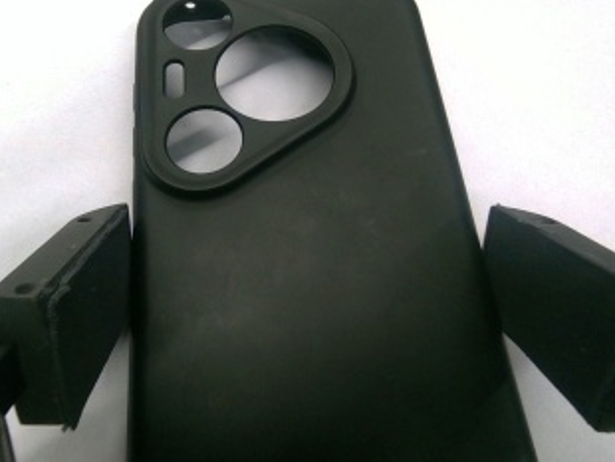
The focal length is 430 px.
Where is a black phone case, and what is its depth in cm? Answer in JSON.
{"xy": [318, 346], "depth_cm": 8.1}
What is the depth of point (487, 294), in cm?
8.4
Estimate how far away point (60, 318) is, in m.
0.062
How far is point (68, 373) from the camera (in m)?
0.065
